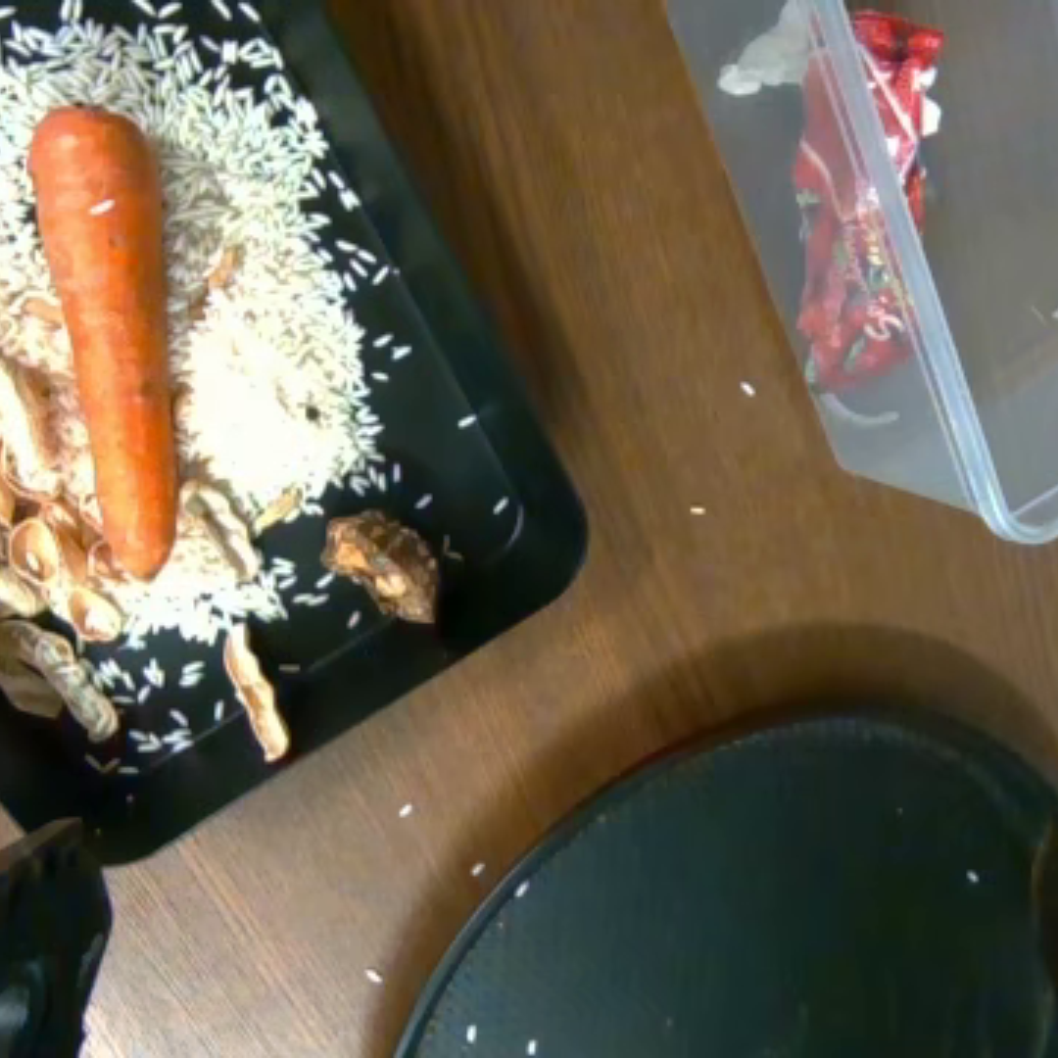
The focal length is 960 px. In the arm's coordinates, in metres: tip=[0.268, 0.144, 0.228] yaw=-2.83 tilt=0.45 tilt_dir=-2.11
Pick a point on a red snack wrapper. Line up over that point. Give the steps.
Red snack wrapper: pixel (850, 321)
Spot straight below the gripper: (326, 520)
Gap right in the picture ≈ 0.165 m
Gap up in the picture ≈ 0.067 m
Picture right, in the arm's axes = (cos(yaw), sin(yaw)) = (cos(-2.83), sin(-2.83)) = (-0.952, -0.307)
Picture up, in the arm's axes = (-sin(yaw), cos(yaw)) = (0.307, -0.952)
Move = gap right * picture right + gap up * picture up = 0.165 * (-0.952, -0.307) + 0.067 * (0.307, -0.952) = (-0.137, -0.114) m
Target = tip + move = (0.268, 0.144) + (-0.137, -0.114) = (0.131, 0.030) m
Length of the move = sqrt((-0.137)^2 + (-0.114)^2) = 0.178 m
Lined up to begin with (within 0.02 m)? 0.178 >= 0.02, so no
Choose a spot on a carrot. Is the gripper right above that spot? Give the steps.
Carrot: pixel (92, 157)
Spot straight below the gripper: (326, 520)
Gap right in the picture ≈ -0.060 m
Gap up in the picture ≈ 0.103 m
Picture right, in the arm's axes = (cos(yaw), sin(yaw)) = (cos(-2.83), sin(-2.83)) = (-0.952, -0.307)
Picture up, in the arm's axes = (-sin(yaw), cos(yaw)) = (0.307, -0.952)
Move = gap right * picture right + gap up * picture up = -0.060 * (-0.952, -0.307) + 0.103 * (0.307, -0.952) = (0.089, -0.080) m
Target = tip + move = (0.268, 0.144) + (0.089, -0.080) = (0.357, 0.064) m
Length of the move = sqrt(0.089^2 + (-0.080)^2) = 0.120 m
Lined up (within 0.02 m)? 0.120 >= 0.02, so no
